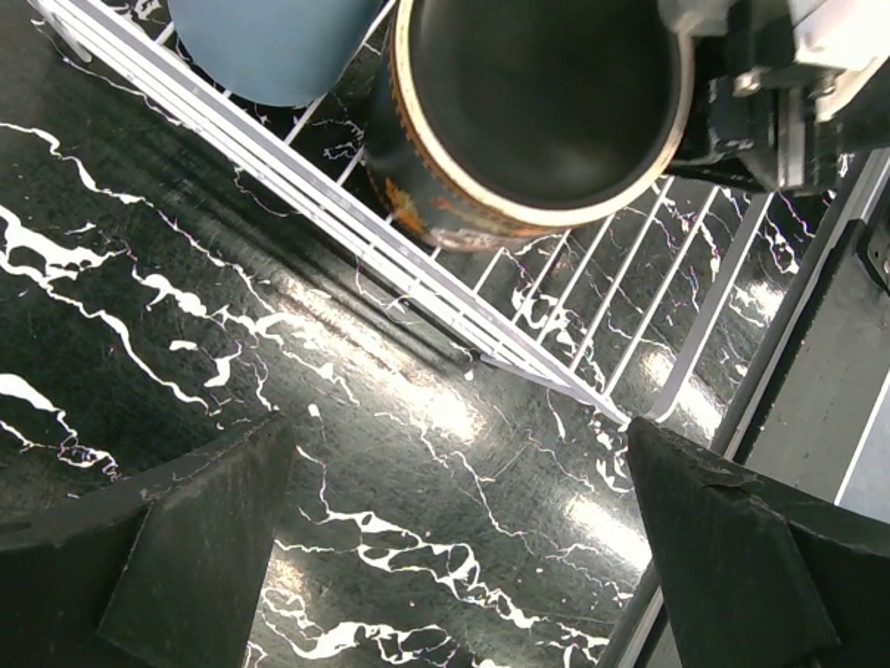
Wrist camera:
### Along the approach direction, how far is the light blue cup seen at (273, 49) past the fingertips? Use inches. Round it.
approx. 6in

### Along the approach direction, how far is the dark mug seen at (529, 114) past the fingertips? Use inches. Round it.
approx. 4in

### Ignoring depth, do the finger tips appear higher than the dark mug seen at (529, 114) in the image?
no

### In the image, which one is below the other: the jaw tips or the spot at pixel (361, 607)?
the spot at pixel (361, 607)

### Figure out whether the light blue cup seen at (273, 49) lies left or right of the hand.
left

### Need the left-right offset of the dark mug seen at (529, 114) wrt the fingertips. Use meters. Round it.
right: 0.02m

